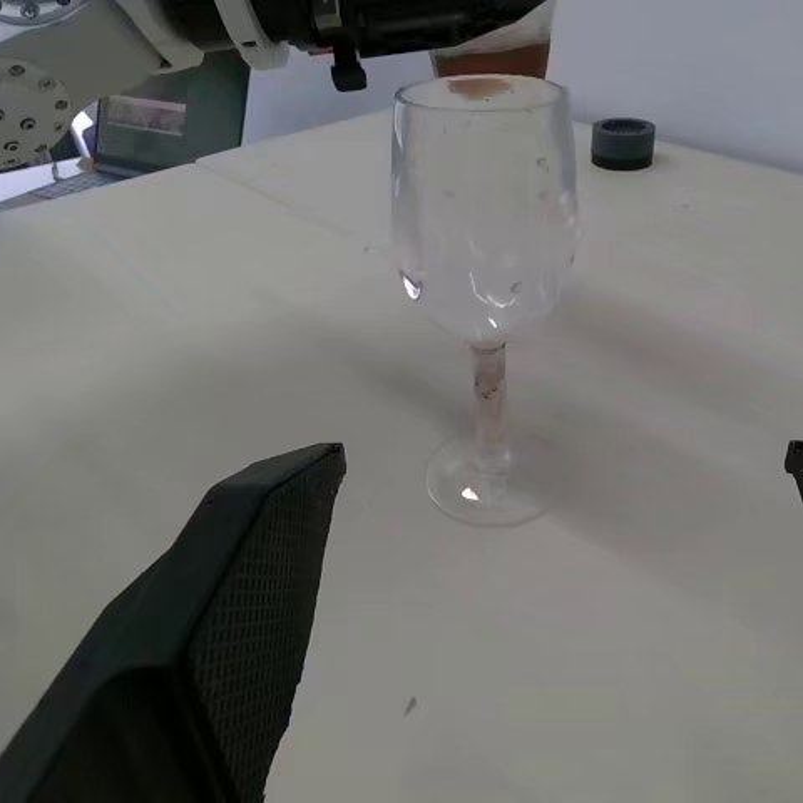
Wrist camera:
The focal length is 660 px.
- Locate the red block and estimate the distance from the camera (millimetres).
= Not in this picture
